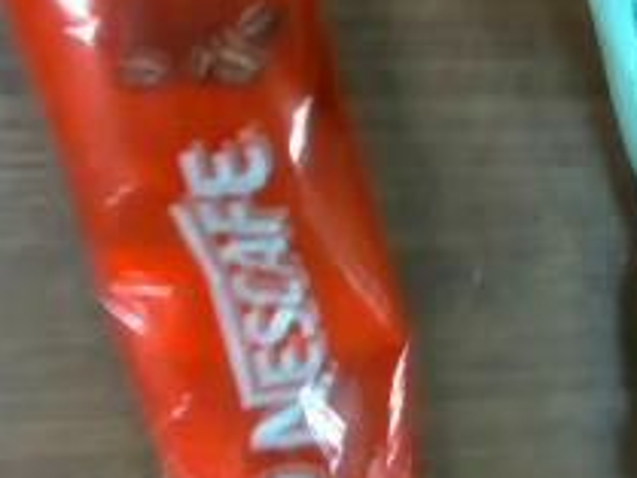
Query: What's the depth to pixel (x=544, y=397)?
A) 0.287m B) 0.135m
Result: B
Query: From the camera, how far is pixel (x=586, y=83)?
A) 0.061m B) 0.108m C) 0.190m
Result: B
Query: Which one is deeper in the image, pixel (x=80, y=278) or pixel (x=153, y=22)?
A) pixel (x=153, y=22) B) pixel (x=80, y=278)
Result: B
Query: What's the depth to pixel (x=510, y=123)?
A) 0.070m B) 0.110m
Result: B
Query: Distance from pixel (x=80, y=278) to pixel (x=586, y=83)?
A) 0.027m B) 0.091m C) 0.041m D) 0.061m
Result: D
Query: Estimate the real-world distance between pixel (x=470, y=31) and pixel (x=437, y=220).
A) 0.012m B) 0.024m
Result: B
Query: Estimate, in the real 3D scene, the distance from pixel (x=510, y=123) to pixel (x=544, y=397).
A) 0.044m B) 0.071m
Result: A
